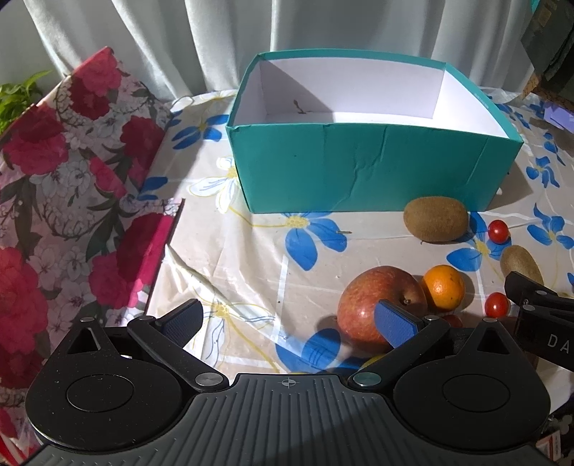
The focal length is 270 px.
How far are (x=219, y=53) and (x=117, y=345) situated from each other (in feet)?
1.594

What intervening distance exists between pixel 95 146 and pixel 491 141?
1.486 feet

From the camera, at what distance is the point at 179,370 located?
6.3cm

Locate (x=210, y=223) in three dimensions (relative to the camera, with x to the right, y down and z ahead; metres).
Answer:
(-0.083, -0.015, 0.284)

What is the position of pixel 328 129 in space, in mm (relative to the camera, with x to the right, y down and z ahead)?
(32, -82, 192)

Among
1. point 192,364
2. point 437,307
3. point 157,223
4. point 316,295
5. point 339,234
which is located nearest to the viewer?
point 192,364

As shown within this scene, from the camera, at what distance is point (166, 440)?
3.8 cm

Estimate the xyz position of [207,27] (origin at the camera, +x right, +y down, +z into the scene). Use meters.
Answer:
(-0.135, -0.357, 0.338)

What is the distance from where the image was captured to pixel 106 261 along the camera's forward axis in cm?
26.4

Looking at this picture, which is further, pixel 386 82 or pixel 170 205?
pixel 386 82

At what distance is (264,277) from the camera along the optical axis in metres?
0.242

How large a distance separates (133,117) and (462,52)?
0.646 metres

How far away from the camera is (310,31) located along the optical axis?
375mm

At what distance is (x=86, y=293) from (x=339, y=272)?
0.273m

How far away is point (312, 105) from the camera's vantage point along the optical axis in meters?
0.380

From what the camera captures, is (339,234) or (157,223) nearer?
(339,234)

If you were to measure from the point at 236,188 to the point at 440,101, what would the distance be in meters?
0.341

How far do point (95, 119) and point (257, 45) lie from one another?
0.302 meters

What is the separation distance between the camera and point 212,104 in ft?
1.440

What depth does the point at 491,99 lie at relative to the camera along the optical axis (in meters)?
0.431

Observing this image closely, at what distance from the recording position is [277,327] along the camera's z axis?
0.214 meters

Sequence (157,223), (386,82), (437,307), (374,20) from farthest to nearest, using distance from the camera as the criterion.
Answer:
(374,20)
(386,82)
(157,223)
(437,307)
